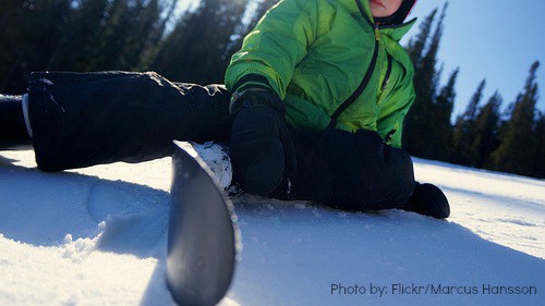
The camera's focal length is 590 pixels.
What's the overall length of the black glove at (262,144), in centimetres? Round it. Around 15 cm long.
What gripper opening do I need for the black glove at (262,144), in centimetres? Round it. Somewhere near 9 cm.
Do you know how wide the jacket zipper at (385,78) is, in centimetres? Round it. It's about 1 cm across.
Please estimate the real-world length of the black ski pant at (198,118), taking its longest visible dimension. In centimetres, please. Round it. Roughly 63 cm at its longest.
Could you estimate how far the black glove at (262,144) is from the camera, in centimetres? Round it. Looks like 83 cm.
